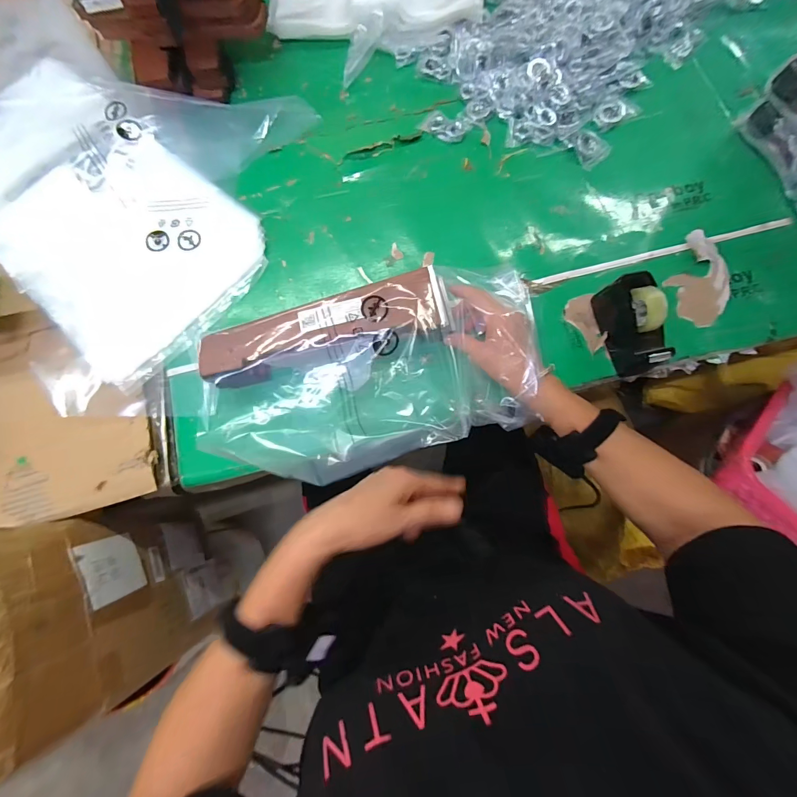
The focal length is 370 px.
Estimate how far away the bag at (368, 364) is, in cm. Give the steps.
Edge pixels: (197, 436), (535, 334)
Actual size ~ 42.7 cm
Size in pixels = sqrt((535 - 197)**2 + (436 - 334)**2) = 353 px
Depth = focal length * actual size / size in pixels = 370 * 42.7 / 353 = 44.8 cm
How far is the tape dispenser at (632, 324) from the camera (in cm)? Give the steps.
Edge pixels: (619, 277), (653, 369)
Actual size ~ 12.1 cm
Size in pixels = sqrt((653 - 619)**2 + (369 - 277)**2) = 98 px
Depth = focal length * actual size / size in pixels = 370 * 12.1 / 98 = 45.7 cm
